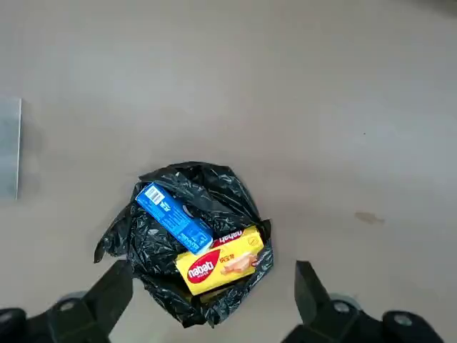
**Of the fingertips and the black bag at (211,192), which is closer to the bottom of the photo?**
the fingertips

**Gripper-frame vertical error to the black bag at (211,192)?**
down 4.2 cm

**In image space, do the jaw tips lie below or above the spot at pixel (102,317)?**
above

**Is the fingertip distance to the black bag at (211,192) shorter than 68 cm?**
yes

